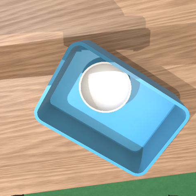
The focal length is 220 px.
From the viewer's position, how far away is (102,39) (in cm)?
37.5

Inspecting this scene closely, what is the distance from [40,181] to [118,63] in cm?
32.1

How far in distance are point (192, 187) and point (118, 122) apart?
1368mm

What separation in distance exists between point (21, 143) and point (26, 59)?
174 millimetres

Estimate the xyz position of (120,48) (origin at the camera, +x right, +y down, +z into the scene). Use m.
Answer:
(0.040, -0.086, 0.376)

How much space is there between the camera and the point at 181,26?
355 mm

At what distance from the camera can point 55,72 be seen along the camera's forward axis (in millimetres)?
330

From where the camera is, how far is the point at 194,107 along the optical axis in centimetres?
39.4

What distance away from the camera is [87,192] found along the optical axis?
5.188 ft

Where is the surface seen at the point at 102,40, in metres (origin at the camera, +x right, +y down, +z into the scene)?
(0.008, -0.100, 0.375)

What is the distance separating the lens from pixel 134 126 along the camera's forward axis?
415 mm

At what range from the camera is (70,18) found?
37.0 centimetres

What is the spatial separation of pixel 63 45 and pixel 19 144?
22.3 cm

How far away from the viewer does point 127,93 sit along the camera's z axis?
372mm

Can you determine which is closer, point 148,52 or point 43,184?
point 148,52

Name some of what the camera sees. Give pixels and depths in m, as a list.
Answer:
- bin [119,129]: 0.420 m
- bowl [104,87]: 0.393 m
